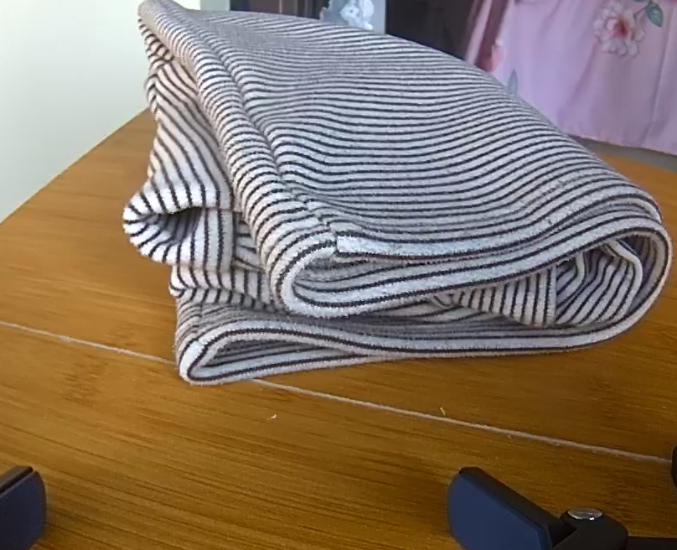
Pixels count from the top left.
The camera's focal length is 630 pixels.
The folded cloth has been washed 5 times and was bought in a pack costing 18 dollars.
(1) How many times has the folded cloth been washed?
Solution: 5 times
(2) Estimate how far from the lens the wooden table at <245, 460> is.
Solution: Estimated at 0.166 metres.
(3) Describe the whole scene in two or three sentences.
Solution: A folded piece of striped fabric sits on a brown wooden surface with a pale line running across it. Behind it hangs pink cloth with a floral pattern, and a pale wall is at the upper left. Dark gripper fingers are visible along the bottom edge.
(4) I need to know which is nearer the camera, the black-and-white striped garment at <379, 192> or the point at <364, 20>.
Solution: The black-and-white striped garment at <379, 192> is closest.
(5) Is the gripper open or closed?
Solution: It is open.
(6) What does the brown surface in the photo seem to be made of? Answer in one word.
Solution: Wood
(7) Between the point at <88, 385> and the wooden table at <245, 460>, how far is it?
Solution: Roughly 0.057 metres in a straight line.
